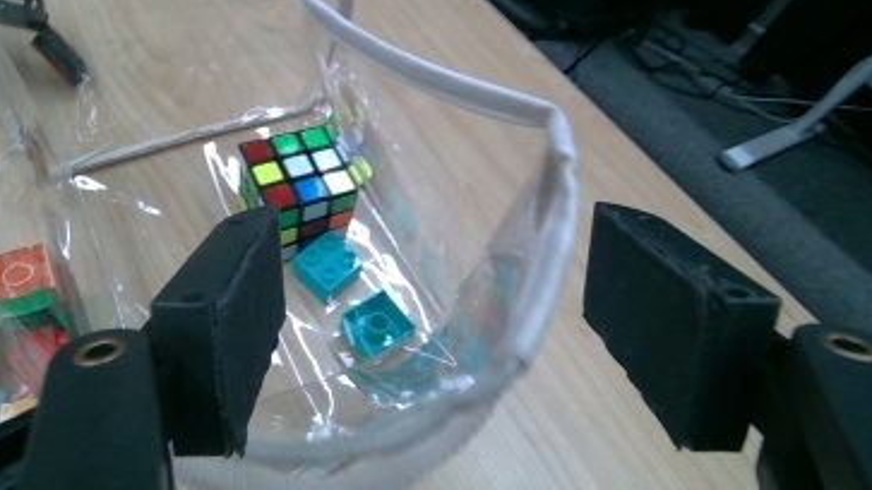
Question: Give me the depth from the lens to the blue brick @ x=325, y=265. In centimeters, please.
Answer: Roughly 31.5 centimeters from the viewpoint.

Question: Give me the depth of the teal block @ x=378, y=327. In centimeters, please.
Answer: Roughly 30.2 centimeters from the viewpoint.

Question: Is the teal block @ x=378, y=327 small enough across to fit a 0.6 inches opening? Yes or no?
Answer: No

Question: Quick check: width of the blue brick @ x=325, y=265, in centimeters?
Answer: 3.5 centimeters or so.

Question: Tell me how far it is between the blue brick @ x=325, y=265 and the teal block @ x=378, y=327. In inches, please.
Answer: Somewhere around 1.9 inches.

